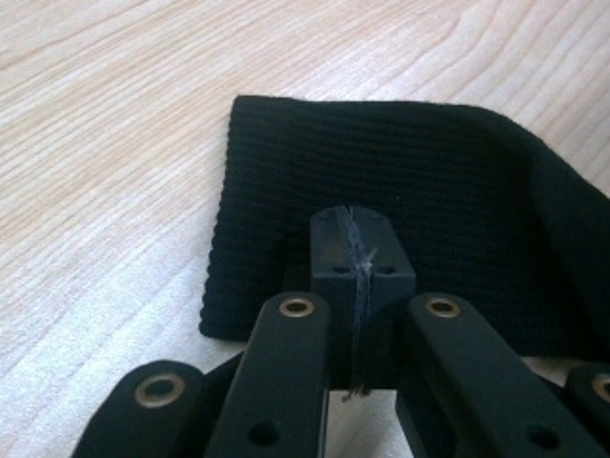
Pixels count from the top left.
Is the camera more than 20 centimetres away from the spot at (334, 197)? no
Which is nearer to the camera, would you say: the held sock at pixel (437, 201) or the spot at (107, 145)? held sock at pixel (437, 201)
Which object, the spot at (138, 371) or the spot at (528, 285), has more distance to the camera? spot at (528, 285)
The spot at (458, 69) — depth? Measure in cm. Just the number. 14.3
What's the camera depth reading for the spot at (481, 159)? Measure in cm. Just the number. 11.1
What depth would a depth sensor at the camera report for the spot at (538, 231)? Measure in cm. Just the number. 10.0
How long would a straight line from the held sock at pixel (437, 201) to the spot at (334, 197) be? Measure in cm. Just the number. 2.6
